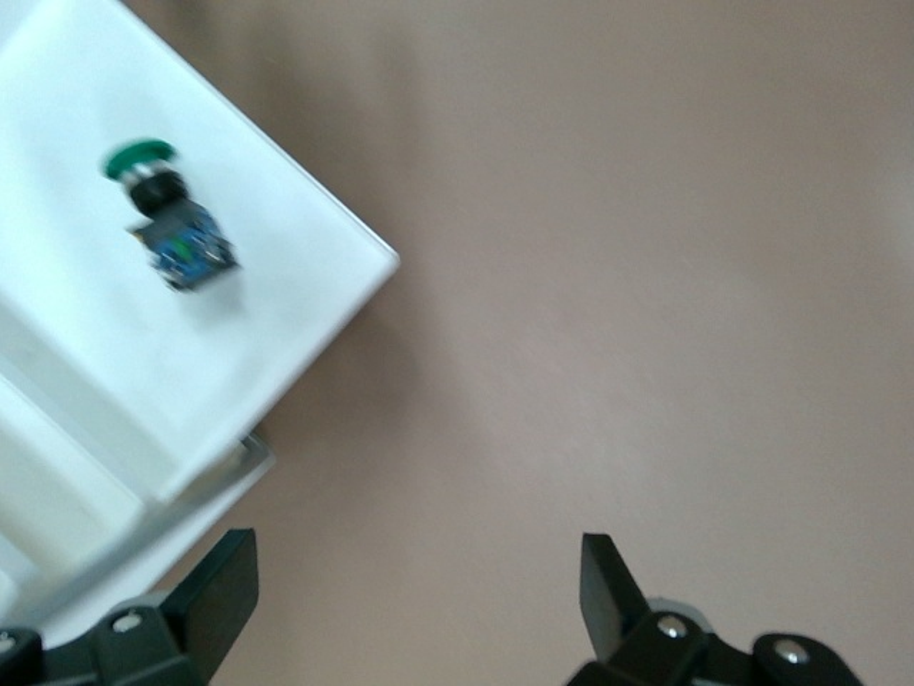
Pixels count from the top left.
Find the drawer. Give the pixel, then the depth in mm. (86,329), 342 mm
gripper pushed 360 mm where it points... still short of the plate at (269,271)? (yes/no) I can't tell, because I don't see any plate.
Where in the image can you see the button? (167,215)
